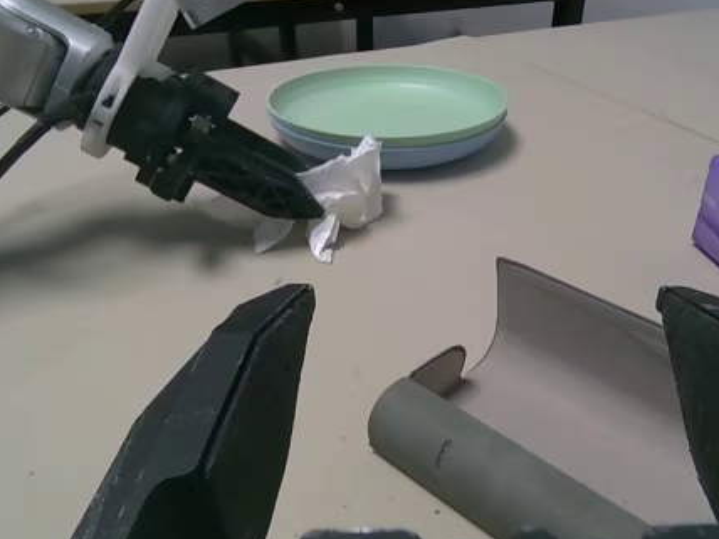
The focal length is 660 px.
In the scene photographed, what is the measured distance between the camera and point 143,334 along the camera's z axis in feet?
1.048

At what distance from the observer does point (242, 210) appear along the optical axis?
0.426m

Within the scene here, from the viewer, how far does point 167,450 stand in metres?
0.083

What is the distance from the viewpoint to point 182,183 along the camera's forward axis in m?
0.359

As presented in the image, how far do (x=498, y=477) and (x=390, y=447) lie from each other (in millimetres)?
46

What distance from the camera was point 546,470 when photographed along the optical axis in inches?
8.39

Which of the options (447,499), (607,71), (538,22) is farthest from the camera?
(538,22)

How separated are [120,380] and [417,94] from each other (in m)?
0.389

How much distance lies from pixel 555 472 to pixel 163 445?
162 millimetres

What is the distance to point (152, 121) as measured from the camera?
344 millimetres

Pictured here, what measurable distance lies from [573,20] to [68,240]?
4.360ft

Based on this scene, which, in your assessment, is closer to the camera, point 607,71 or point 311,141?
point 311,141

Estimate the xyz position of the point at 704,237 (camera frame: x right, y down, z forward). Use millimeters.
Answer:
(200, -19, 369)

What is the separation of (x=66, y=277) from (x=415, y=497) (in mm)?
224

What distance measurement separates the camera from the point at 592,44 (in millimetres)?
802

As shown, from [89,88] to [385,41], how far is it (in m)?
1.725

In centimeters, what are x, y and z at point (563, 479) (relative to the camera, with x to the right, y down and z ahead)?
(6.5, 6.7, 21.0)

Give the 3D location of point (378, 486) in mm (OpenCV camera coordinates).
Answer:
(7, 78, 243)

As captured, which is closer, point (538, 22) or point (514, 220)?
point (514, 220)

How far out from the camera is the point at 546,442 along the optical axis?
25.5cm

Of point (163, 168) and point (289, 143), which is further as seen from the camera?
point (289, 143)

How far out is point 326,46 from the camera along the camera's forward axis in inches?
67.75

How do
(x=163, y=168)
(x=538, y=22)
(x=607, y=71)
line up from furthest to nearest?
(x=538, y=22)
(x=607, y=71)
(x=163, y=168)
